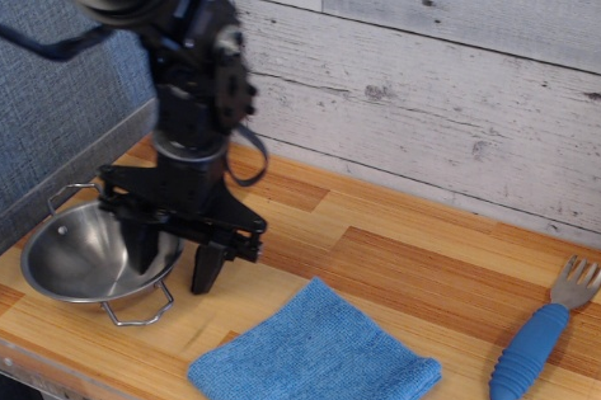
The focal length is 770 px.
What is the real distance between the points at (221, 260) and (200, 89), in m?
0.110
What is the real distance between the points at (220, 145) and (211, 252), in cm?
6.9
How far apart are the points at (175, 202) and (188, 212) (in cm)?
0.9
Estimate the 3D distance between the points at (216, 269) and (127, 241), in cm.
5.7
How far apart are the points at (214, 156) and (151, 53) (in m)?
0.061
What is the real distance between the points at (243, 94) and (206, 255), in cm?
10.5
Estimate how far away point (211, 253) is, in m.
0.461
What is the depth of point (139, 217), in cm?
45.9
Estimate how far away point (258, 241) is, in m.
0.469
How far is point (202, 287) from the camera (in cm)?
48.7
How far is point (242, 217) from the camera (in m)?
0.454
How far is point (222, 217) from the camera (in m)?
0.450
